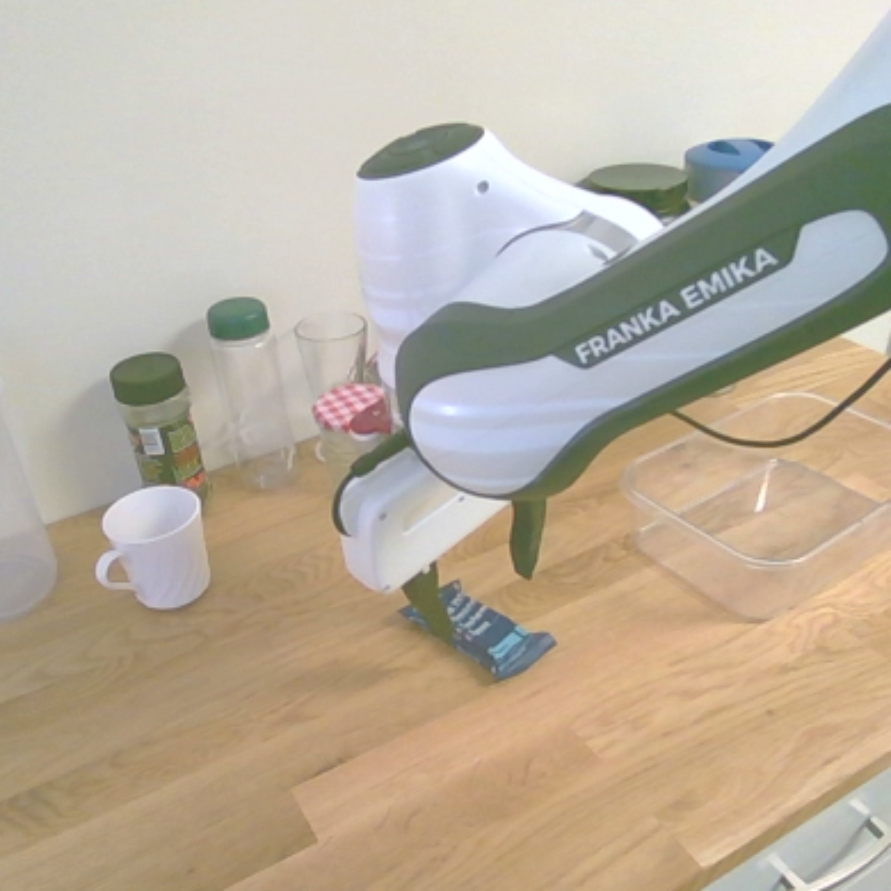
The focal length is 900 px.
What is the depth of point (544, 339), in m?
0.355
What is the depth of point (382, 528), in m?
0.546
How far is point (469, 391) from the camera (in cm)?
38.0
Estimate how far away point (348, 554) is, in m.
0.572
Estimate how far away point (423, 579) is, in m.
0.609
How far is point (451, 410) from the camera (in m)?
0.388
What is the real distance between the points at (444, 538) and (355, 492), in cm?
8.1
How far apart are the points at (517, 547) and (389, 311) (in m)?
0.258
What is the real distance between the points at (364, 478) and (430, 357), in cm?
15.7
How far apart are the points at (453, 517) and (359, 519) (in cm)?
7.4
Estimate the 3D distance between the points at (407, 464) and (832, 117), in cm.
31.3
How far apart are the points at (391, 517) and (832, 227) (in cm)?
31.1
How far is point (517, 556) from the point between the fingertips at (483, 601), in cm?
4.5
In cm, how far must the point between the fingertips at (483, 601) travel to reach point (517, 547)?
4.9
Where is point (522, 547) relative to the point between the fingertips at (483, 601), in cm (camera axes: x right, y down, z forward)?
2.9, -4.2, -0.7
